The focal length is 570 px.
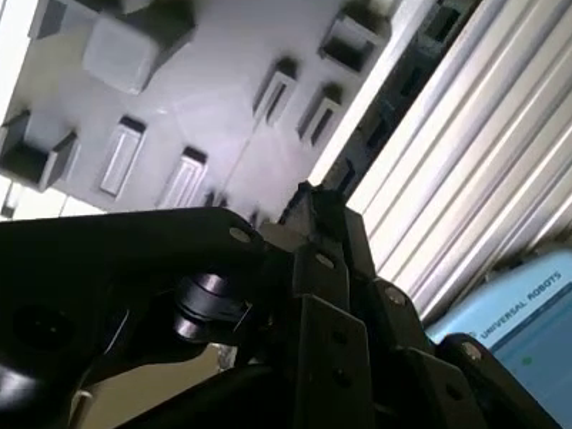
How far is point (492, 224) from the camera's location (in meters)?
0.45

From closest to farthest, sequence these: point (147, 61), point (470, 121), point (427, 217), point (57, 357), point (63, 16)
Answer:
point (57, 357)
point (147, 61)
point (63, 16)
point (470, 121)
point (427, 217)

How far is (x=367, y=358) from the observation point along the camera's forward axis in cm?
8.9

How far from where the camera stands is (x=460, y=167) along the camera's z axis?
42.7cm

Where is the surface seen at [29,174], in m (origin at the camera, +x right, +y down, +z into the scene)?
(-0.172, -0.026, 0.386)

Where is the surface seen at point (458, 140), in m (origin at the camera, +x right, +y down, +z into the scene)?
(0.128, -0.055, 0.418)

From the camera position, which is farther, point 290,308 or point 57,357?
point 290,308

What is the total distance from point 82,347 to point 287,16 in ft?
1.11

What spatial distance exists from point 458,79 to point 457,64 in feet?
0.03

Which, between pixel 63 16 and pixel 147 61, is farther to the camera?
pixel 63 16

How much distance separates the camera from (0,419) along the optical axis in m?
0.07

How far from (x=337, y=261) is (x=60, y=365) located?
0.07 meters

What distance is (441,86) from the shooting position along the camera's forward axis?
15.79 inches

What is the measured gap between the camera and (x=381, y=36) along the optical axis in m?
0.35

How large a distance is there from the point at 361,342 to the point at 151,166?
345 millimetres

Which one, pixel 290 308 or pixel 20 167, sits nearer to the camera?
pixel 290 308

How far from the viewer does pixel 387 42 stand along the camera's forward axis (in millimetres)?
373

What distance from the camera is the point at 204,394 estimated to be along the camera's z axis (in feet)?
0.26

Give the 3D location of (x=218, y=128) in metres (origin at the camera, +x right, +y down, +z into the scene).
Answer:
(-0.047, -0.060, 0.405)

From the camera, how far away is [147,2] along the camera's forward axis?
1.214 ft

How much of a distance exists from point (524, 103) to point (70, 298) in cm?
39.8

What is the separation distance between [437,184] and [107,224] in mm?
370

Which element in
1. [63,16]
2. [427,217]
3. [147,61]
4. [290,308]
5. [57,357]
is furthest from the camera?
[427,217]
